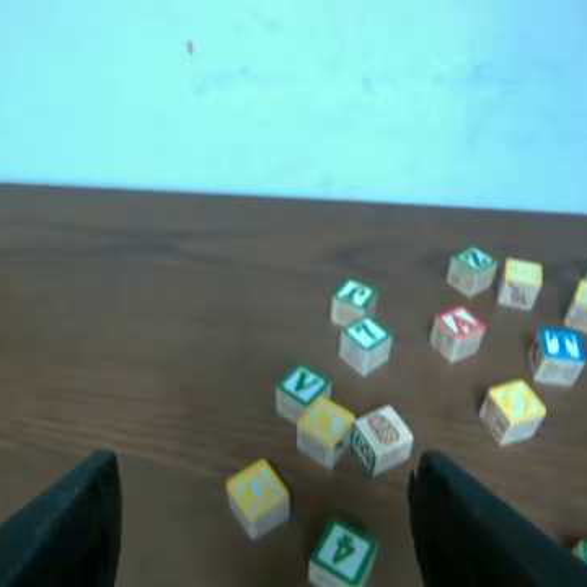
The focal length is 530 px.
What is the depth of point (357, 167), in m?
0.583
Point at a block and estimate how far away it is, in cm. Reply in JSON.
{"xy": [260, 498], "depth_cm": 32.7}
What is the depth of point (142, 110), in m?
0.577
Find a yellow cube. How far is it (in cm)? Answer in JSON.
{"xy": [325, 424], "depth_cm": 36.2}
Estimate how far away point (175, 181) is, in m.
0.635
